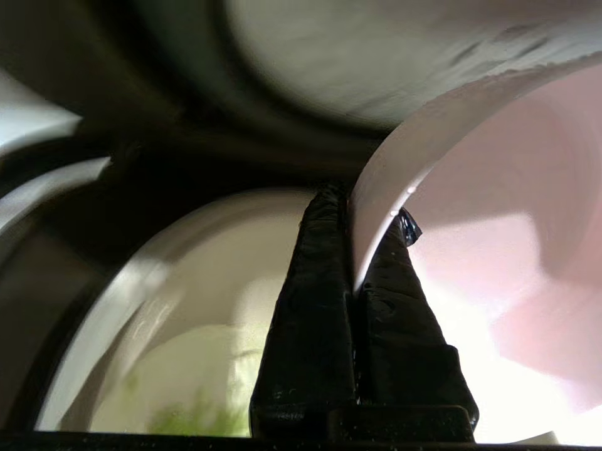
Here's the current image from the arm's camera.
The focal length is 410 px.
Query: what depth is the spot at pixel x=470, y=161 at
[A] 48.2 centimeters [B] 32.7 centimeters [C] 22.2 centimeters [D] 15.0 centimeters
Result: D
Query: what depth is the bowl located at x=532, y=250 at
[A] 34.8 centimeters [B] 17.1 centimeters
Result: B
Query: what depth is the spot at pixel x=514, y=275 at
[A] 17.5 centimeters [B] 35.8 centimeters
Result: A
Query: what depth is the spot at pixel x=518, y=345 at
[A] 17.6 centimeters [B] 34.9 centimeters
Result: A
Query: what depth is the spot at pixel x=565, y=381 at
[A] 9.2 centimeters [B] 16.5 centimeters [C] 2.9 centimeters [D] 5.2 centimeters
Result: B
